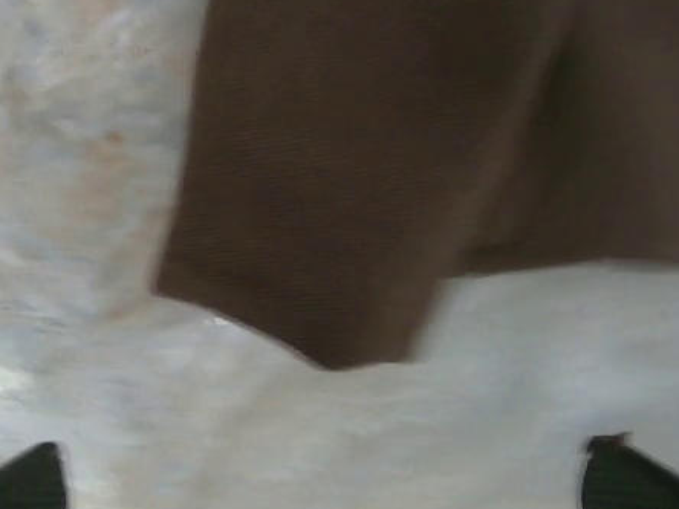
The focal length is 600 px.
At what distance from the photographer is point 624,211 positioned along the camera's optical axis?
0.24 metres

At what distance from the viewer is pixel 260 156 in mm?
167

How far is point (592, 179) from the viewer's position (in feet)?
0.77

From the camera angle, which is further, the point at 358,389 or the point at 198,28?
the point at 358,389

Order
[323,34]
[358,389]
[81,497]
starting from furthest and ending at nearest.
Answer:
[358,389] > [81,497] > [323,34]

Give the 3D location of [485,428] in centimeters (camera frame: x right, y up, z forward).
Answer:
(5.9, -7.0, 24.4)

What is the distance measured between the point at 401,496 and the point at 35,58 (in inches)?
7.81

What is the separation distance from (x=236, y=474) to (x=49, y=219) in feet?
0.35

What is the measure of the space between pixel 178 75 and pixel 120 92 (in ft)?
0.06

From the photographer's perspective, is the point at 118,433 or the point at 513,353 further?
the point at 513,353

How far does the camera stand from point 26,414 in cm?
18.0

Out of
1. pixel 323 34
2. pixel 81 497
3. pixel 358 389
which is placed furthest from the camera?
pixel 358 389

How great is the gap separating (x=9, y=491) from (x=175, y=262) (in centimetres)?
10.2

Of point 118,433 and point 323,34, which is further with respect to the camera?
point 118,433

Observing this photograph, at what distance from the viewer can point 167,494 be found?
20.0cm

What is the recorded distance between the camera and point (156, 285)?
176 millimetres

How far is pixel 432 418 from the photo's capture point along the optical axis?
0.769 feet

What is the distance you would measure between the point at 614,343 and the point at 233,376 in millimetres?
165

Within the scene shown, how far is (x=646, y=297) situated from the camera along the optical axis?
0.871ft

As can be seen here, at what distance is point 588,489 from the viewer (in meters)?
0.10

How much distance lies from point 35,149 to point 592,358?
22.8 cm

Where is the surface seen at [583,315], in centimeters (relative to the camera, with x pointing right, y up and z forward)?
(10.1, -2.5, 25.4)

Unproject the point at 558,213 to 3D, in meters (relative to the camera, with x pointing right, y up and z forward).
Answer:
(0.084, 0.016, 0.233)
